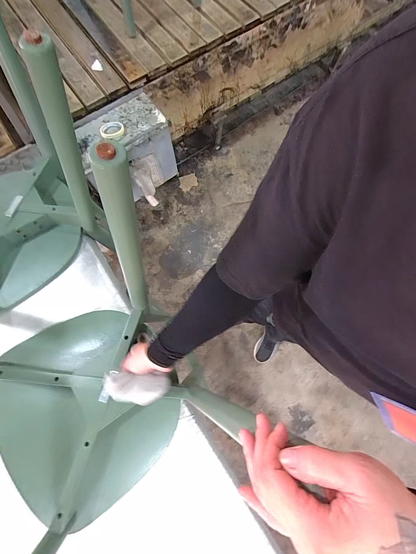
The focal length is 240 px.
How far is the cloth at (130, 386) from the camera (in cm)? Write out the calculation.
Edges: (102, 387), (169, 389)
Physical size ≈ 12.9 cm
Size in pixels = √((169 − 102)² + (389 − 387)²) = 67 px
Distance = focal length × physical size / size in pixels = 240 × 12.9 / 67 = 46.2 cm
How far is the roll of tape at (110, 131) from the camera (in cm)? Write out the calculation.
Edges: (99, 130), (124, 130)
Physical size ≈ 10.1 cm
Size in pixels = 124 − 99 = 25 px
Distance = focal length × physical size / size in pixels = 240 × 10.1 / 25 = 97.0 cm
